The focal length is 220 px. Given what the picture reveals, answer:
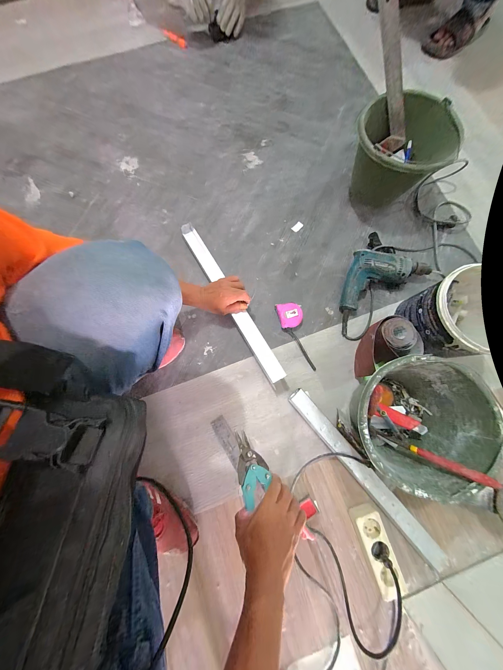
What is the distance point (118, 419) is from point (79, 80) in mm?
1205

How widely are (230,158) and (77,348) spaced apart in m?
0.79

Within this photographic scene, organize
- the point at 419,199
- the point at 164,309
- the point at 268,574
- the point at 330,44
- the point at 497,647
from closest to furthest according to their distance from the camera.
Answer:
the point at 164,309, the point at 268,574, the point at 497,647, the point at 419,199, the point at 330,44

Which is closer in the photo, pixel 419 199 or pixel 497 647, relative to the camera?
pixel 497 647

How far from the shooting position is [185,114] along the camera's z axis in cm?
73.5

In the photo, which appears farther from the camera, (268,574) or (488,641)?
(488,641)

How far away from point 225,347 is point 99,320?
42.1 centimetres

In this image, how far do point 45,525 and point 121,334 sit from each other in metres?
0.14

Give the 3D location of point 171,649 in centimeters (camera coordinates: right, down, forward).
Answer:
(-16.5, 64.9, 44.4)

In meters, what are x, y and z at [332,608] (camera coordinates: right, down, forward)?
(0.174, 0.584, 0.460)

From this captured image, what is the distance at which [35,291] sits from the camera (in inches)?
7.11

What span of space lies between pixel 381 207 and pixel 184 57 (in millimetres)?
874

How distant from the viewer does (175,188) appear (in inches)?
26.61

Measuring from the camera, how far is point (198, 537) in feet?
1.57

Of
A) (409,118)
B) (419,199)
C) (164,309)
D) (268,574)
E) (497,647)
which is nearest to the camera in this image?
(164,309)

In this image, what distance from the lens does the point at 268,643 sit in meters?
0.25

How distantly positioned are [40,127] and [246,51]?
0.79 m

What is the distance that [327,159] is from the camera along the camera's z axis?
703mm

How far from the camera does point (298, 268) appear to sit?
2.083 ft

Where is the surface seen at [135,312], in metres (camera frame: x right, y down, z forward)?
(-0.102, -0.019, 0.189)

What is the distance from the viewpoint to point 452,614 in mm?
414

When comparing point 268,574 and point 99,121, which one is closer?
point 268,574

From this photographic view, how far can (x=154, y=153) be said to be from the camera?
2.319 feet
